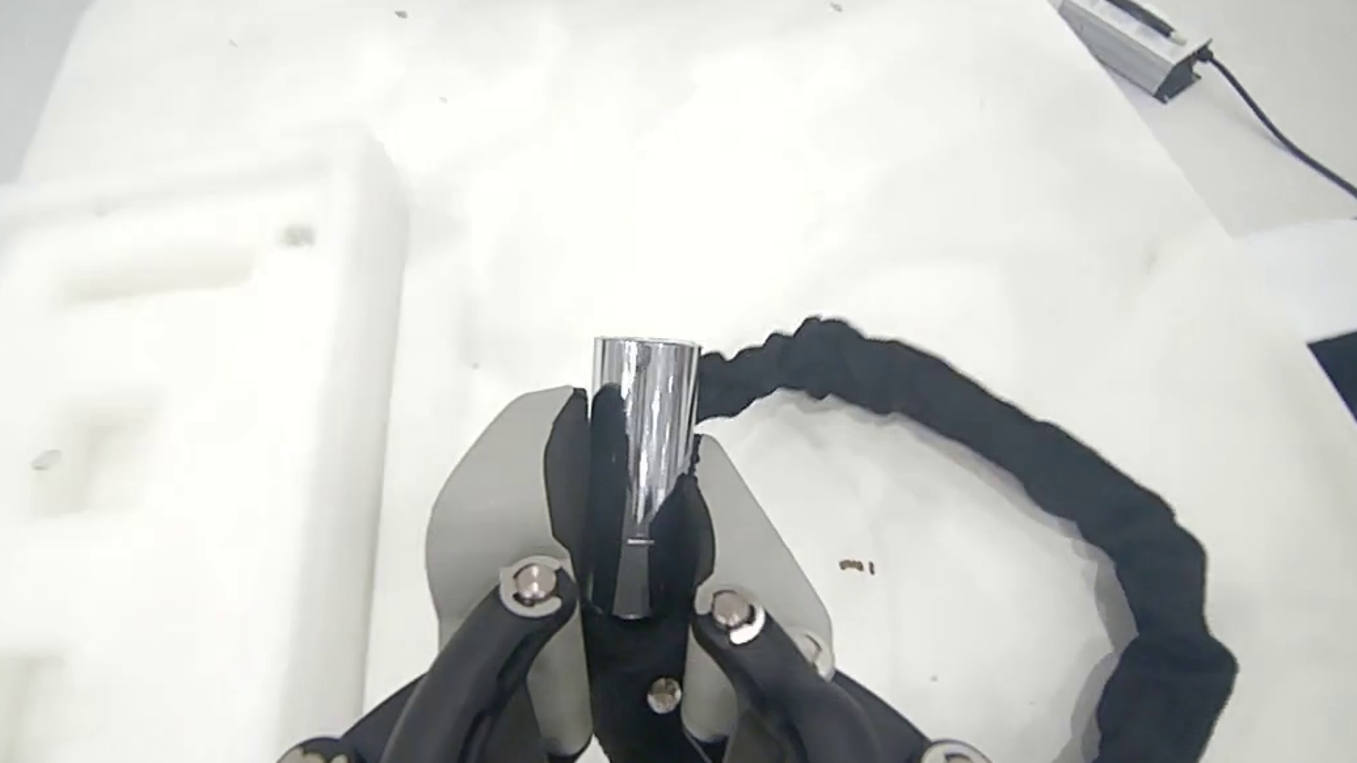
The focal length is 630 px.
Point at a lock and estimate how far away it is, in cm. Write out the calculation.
Position in the image: (641, 420)
Edges: (622, 615), (648, 339)
Size in pixels = √((648 − 622)² + (615 − 339)²) = 277 px
Physical size ≈ 4.7 cm
Depth = focal length × physical size ÷ size in pixels = 630 × 4.7 ÷ 277 = 10.7 cm
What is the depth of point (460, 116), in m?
0.329
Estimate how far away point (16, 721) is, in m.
0.194
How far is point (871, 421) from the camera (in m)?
0.242
